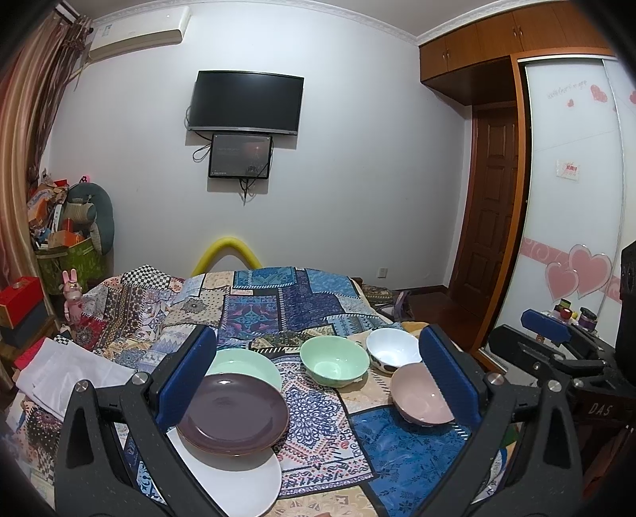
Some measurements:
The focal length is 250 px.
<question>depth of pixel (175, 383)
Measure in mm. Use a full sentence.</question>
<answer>The distance from the camera to pixel (175, 383) is 70 mm.</answer>
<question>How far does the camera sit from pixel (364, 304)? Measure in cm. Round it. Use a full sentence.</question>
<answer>Along the camera's viewing axis, pixel (364, 304) is 91 cm out.</answer>
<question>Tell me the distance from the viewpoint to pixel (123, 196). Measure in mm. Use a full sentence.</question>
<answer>The distance from the camera to pixel (123, 196) is 1253 mm.</answer>
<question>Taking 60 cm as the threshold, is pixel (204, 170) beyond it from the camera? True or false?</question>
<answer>True.</answer>
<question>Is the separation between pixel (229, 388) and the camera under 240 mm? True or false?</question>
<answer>False.</answer>
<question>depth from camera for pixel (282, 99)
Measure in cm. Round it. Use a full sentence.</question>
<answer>The distance between the lens and pixel (282, 99) is 137 cm.</answer>
